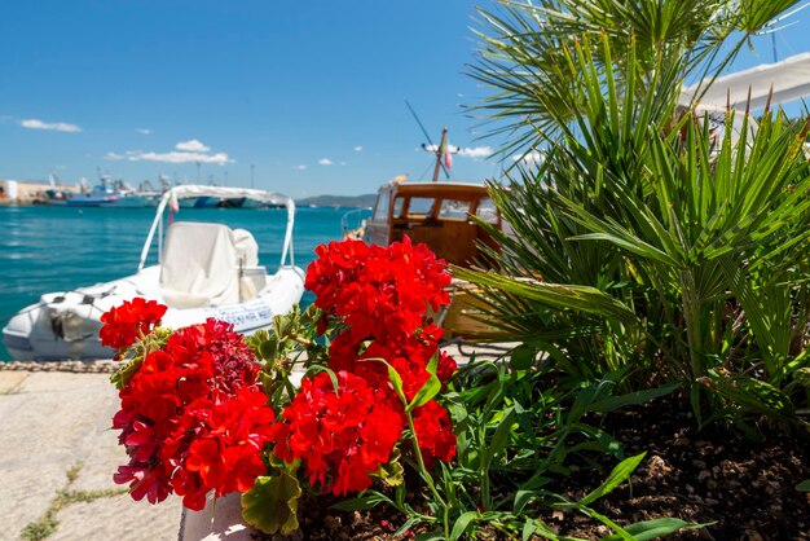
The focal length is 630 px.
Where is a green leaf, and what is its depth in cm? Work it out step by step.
Location: (615, 478)
Edges: (582, 505), (646, 453)
Size in pixels = √((646 - 582)² + (505 - 453)²) = 82 px
Real size ≈ 7.8 cm
Depth = focal length × real size / size in pixels = 630 × 7.8 / 82 = 59.9 cm
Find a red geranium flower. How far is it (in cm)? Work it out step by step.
Location: (130, 322)
Edges: (101, 338), (162, 304)
Size in pixels = √((162 - 101)² + (338 - 304)²) = 70 px
Real size ≈ 7.5 cm
Depth = focal length × real size / size in pixels = 630 × 7.5 / 70 = 67.5 cm
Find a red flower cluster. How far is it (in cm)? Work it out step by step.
Location: (356, 352)
Edges: (340, 492), (395, 243)
Size in pixels = √((395 - 340)² + (492 - 243)²) = 255 px
Real size ≈ 26.4 cm
Depth = focal length × real size / size in pixels = 630 × 26.4 / 255 = 65.2 cm
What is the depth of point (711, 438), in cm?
72.3
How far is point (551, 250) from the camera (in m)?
0.795
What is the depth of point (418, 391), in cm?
63.1
